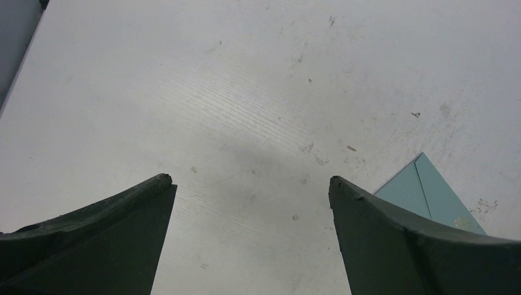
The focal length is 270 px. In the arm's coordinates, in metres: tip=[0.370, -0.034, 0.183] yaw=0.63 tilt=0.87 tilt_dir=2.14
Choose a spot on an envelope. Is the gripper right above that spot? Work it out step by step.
Envelope: at (418, 190)
Spot straight below the gripper: (246, 162)
Gap right in the picture ≈ 0.218 m
Gap up in the picture ≈ -0.035 m
Picture right, in the arm's axes = (cos(yaw), sin(yaw)) = (cos(0.63), sin(0.63)) = (0.808, 0.589)
Picture up, in the arm's axes = (-sin(yaw), cos(yaw)) = (-0.589, 0.808)
Move = gap right * picture right + gap up * picture up = 0.218 * (0.808, 0.589) + (-0.035) * (-0.589, 0.808) = (0.197, 0.100) m
New position = tip + move = (0.370, -0.034) + (0.197, 0.100) = (0.567, 0.066) m
Length of the move = sqrt(0.197^2 + 0.100^2) = 0.221 m
Lined up (within 0.02 m)? 0.221 >= 0.02, so no
